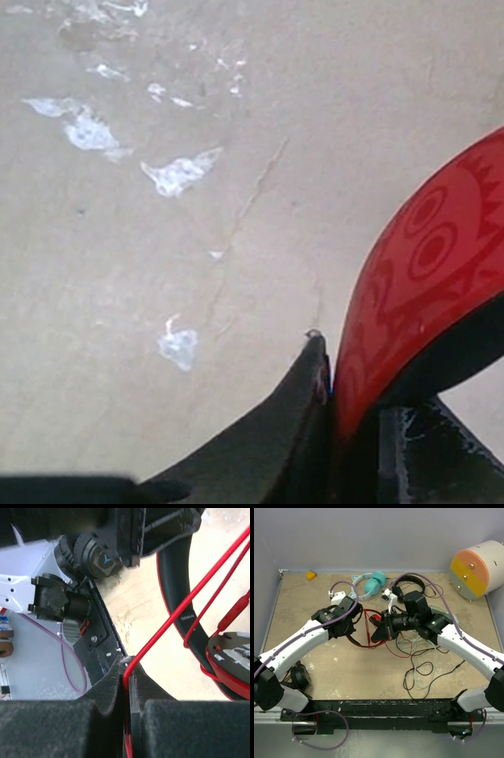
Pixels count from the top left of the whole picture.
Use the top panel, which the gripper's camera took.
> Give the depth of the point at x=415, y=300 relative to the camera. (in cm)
about 9.7 cm
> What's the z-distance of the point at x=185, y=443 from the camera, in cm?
about 32.1 cm
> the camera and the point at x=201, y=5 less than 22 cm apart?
nope
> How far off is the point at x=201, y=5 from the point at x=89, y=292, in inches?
about 4.7 in
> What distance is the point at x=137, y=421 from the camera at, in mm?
about 322 mm
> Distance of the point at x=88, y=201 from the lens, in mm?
about 305 mm
